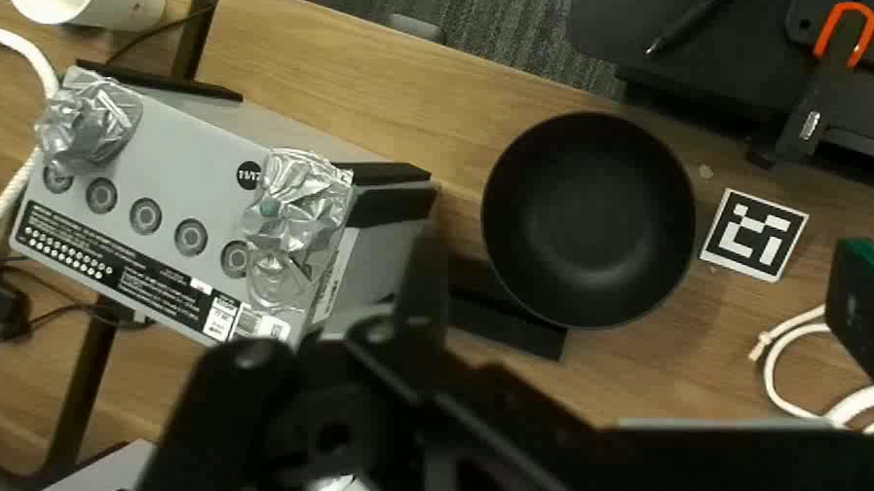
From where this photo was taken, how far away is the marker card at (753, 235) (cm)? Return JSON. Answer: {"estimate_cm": 57.7}
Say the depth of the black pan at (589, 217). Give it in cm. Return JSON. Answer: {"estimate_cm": 61.3}
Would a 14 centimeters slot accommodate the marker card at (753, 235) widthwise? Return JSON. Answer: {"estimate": true}
